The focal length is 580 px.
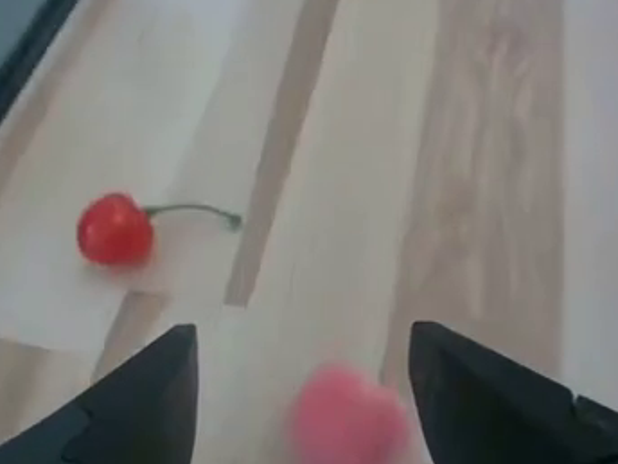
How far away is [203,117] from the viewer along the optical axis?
234 mm

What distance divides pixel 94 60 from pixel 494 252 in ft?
0.650

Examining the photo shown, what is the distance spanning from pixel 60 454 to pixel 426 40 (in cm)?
21.8

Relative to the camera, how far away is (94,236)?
184 millimetres

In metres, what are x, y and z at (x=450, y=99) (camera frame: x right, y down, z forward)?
(0.050, -0.048, 0.219)

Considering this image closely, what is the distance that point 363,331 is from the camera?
174 mm

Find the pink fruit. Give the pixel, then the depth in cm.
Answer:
(349, 425), 13.3 cm

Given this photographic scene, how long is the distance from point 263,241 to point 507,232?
77 mm

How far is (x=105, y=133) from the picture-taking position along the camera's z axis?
23.8 centimetres

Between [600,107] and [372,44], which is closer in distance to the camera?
[600,107]

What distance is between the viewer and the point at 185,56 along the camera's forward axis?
25.7cm

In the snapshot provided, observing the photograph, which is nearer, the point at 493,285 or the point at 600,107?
the point at 493,285

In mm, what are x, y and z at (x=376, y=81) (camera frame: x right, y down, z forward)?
(25, -58, 230)

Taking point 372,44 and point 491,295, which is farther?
point 372,44

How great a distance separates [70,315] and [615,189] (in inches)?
7.04

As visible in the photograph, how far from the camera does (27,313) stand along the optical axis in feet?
0.636

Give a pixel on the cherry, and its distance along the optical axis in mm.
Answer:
(114, 229), 185 mm

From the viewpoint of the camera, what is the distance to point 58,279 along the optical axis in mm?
200

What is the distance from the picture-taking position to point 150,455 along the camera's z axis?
0.070 metres
